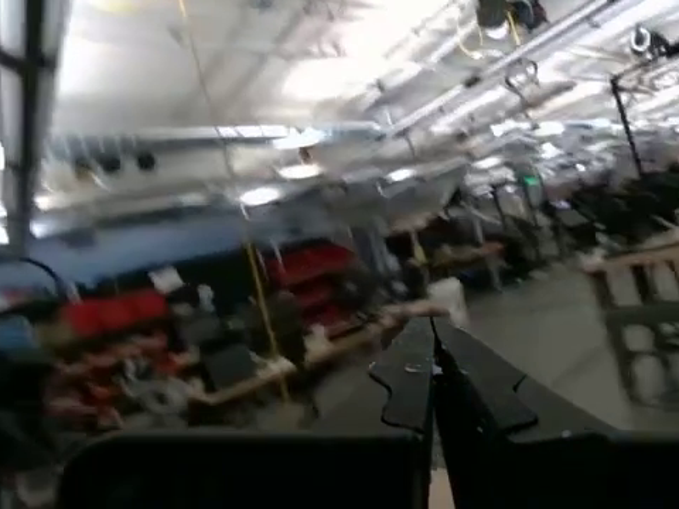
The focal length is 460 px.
A string stretched from the spot at (x=111, y=36) to the spot at (x=449, y=301) would measure 3.13 metres.
The spot at (x=176, y=171) has a depth from the camera of 4.61 metres.
Seen from the camera, the spot at (x=128, y=351) lies at a depth of 2.24 metres.
Of the spot at (x=111, y=36) and the spot at (x=67, y=233), the camera is closer to the spot at (x=111, y=36).
In camera coordinates, the spot at (x=214, y=299) has a depth of 4.76 metres.
